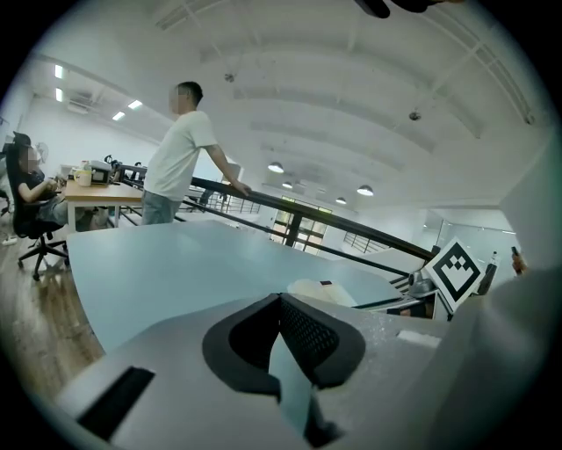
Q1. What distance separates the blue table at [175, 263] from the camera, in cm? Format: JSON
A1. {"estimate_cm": 29.7}

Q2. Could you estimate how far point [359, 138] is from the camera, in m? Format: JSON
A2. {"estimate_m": 3.134}

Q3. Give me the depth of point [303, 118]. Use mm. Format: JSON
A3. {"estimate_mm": 3196}

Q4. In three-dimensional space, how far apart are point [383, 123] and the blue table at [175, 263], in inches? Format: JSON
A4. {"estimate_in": 166.0}

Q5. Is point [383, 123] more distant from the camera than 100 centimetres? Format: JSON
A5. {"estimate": true}

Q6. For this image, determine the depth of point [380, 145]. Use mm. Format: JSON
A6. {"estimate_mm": 2972}

